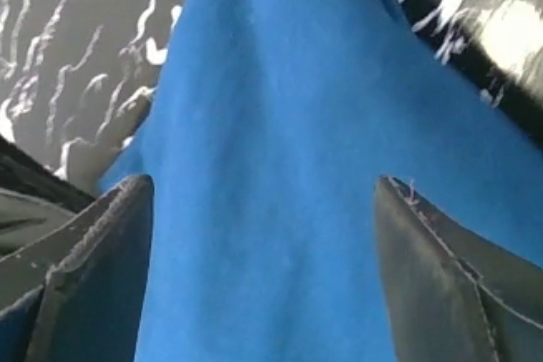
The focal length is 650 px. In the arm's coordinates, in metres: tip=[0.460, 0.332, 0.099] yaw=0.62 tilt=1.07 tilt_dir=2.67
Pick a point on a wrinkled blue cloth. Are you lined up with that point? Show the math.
Wrinkled blue cloth: at (301, 92)
Going straight down, the gripper lands at: (385, 171)
Offset right in the image ≈ -0.029 m
Offset up in the image ≈ 0.025 m
Image right, in the arm's axes = (cos(yaw), sin(yaw)) = (cos(0.62), sin(0.62)) = (0.814, 0.581)
Image up, in the arm's axes = (-sin(yaw), cos(yaw)) = (-0.581, 0.814)
Move = offset right × image right + offset up × image up = -0.029 × (0.814, 0.581) + 0.025 × (-0.581, 0.814) = (-0.038, 0.004) m
Target = tip + move = (0.460, 0.332) + (-0.038, 0.004) = (0.422, 0.336) m
Distance to move = √((-0.038)² + 0.004²) = 0.038 m
Lined up (within 0.02 m)? 0.038 ≥ 0.02, so no
